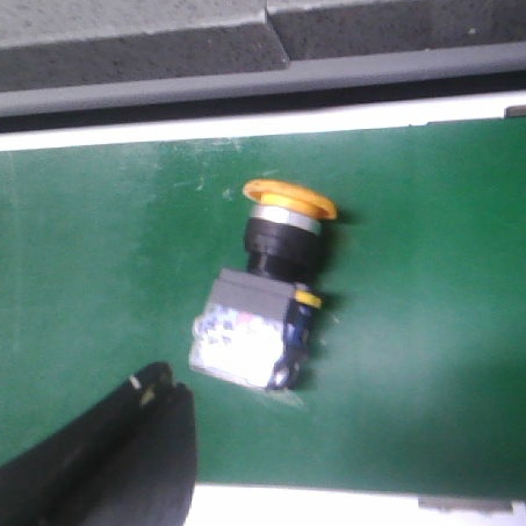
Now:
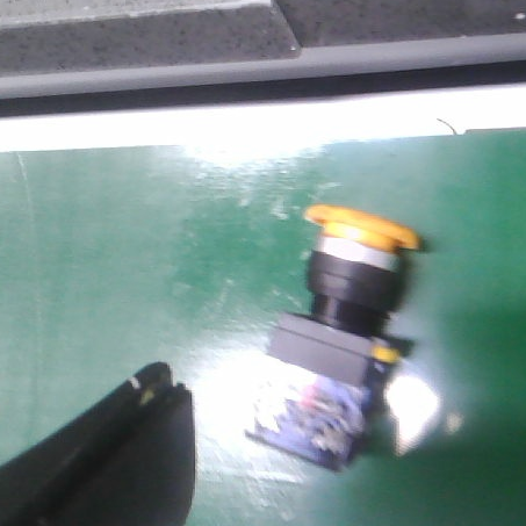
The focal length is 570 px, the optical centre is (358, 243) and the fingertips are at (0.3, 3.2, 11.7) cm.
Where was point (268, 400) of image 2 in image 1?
[209, 337]
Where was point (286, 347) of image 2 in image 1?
[224, 295]
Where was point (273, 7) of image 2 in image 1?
[267, 25]
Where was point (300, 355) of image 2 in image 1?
[235, 300]
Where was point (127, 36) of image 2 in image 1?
[143, 51]
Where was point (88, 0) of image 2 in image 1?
[112, 21]
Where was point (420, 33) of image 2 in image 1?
[391, 47]
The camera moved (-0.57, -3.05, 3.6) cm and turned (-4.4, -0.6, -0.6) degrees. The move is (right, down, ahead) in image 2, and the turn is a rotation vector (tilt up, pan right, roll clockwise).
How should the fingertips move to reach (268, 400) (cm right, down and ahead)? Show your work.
Match in image 1: (209, 337)
Lens distortion: small
With the camera's turn undone = (209, 337) rotated by (4.4, 0.6, 0.6) degrees = (216, 291)
Disparity in y = 291 - 400 = -109 px
Pixels from centre = 291 - 243 = 48 px
Depth = (focal length × move down - pixels from centre × move ahead) / disparity = (570 × (-3.05) - 48 × 3.6) / (-109) = (-1738.5 - 172.8) / (-109) = -1911.3 / (-109) = 17.5 cm
Right of the camera = (x - centre x) × depth / focal length = (268 - 358) × 17.5 / 570 = -2.8 cm
Down from the camera = (y - centre y) × depth / focal length = (400 - 243) × 17.5 / 570 = 4.8 cm
From the fingertips = (right, down, depth) - fingertips = (-2.8, 4.8, 17.5) - (0.3, 3.2, 11.7) = (-3.1, 1.6, 5.8) cm
Would the fingertips close on that exact spot? no
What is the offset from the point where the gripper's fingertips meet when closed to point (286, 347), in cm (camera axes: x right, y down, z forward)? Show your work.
Match in image 1: (224, 295)
Lens distortion: small
With the camera's turn undone = (224, 295) rotated by (4.4, 0.6, 0.6) degrees = (230, 250)
Disparity in y = 250 - 347 = -97 px
Pixels from centre = 250 - 243 = 7 px
Depth = (focal length × move down - pixels from centre × move ahead) / disparity = (570 × (-3.05) - 7 × 3.6) / (-97) = (-1738.5 - 25.2) / (-97) = -1763.7 / (-97) = 18.2 cm
Right of the camera = (x - centre x) × depth / focal length = (286 - 358) × 18.2 / 570 = -2.3 cm
Down from the camera = (y - centre y) × depth / focal length = (347 - 243) × 18.2 / 570 = 3.3 cm
From the fingertips = (right, down, depth) - fingertips = (-2.3, 3.3, 18.2) - (0.3, 3.2, 11.7) = (-2.6, 0.1, 6.5) cm
Would the fingertips close on that exact spot? no
